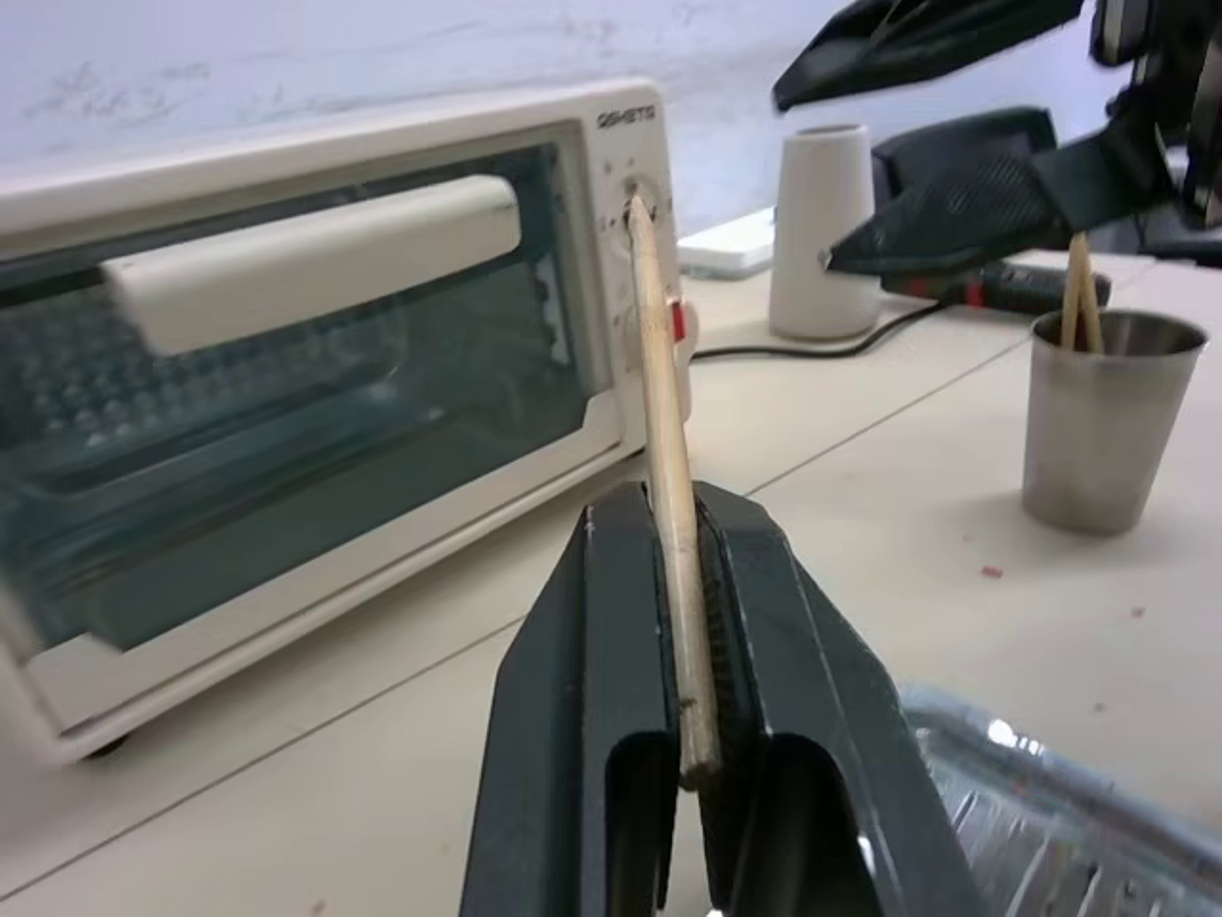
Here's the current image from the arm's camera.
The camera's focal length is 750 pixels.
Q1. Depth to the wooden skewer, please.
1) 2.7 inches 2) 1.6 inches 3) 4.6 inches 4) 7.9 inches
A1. 3)

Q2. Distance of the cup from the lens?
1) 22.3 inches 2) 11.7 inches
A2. 2)

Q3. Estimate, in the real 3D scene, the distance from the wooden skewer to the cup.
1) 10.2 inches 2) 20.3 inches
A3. 1)

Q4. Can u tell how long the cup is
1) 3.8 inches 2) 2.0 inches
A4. 1)

